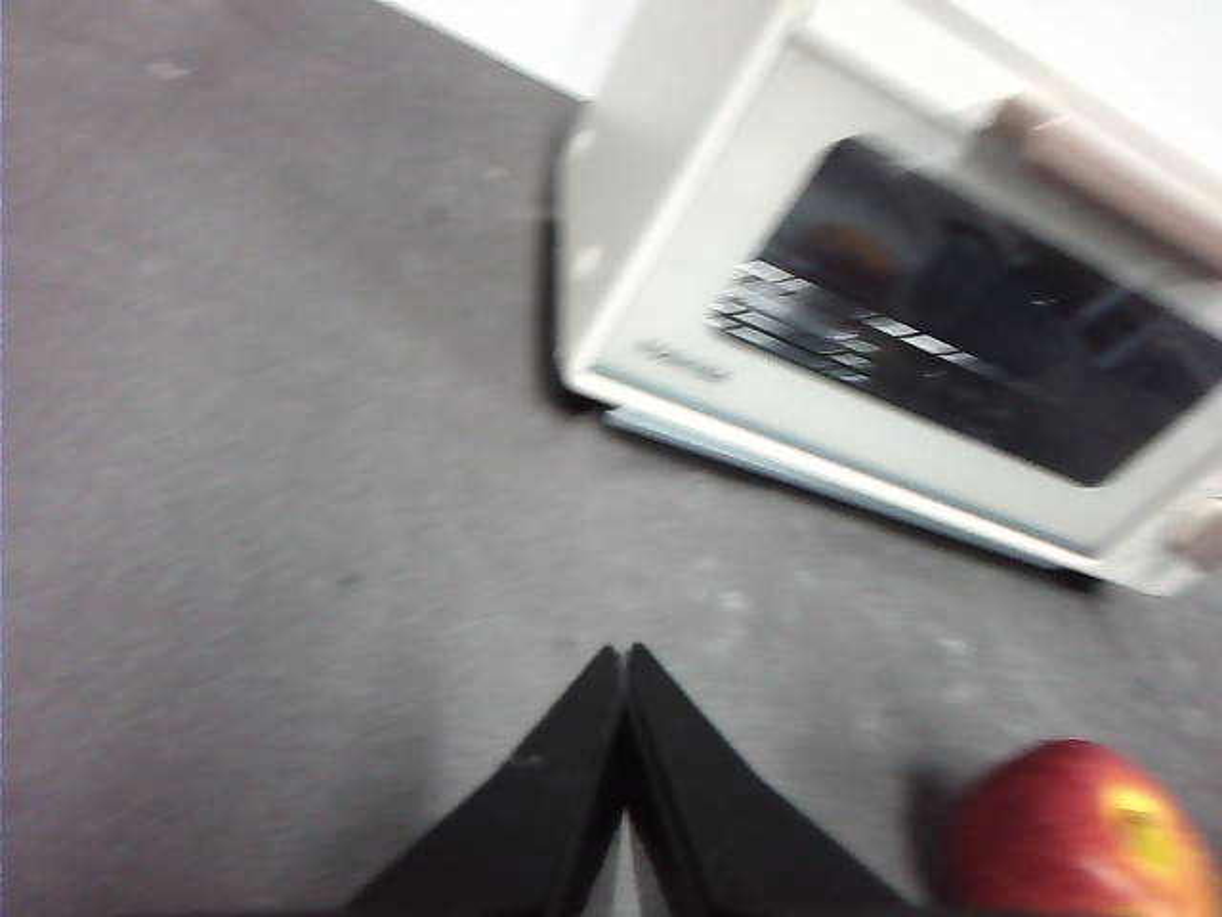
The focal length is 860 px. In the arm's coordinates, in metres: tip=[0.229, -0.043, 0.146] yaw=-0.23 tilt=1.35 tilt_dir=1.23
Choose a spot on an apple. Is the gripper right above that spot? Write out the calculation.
Apple: pixel (1066, 830)
Spot straight below the gripper: below the picture
Gap right in the picture ≈ 0.183 m
Gap up in the picture ≈ 0.069 m
Picture right, in the arm's axes = (cos(yaw), sin(yaw)) = (cos(-0.23), sin(-0.23)) = (0.974, -0.228)
Picture up, in the arm's axes = (-sin(yaw), cos(yaw)) = (0.228, 0.974)
Move = gap right × picture right + gap up × picture up = 0.183 × (0.974, -0.228) + 0.069 × (0.228, 0.974) = (0.194, 0.025) m
New position = tip + move = (0.229, -0.043) + (0.194, 0.025) = (0.423, -0.018) m
Length of the move = √(0.194² + 0.025²) = 0.196 m
Lined up (within 0.02 m)? 0.196 ≥ 0.02, so no
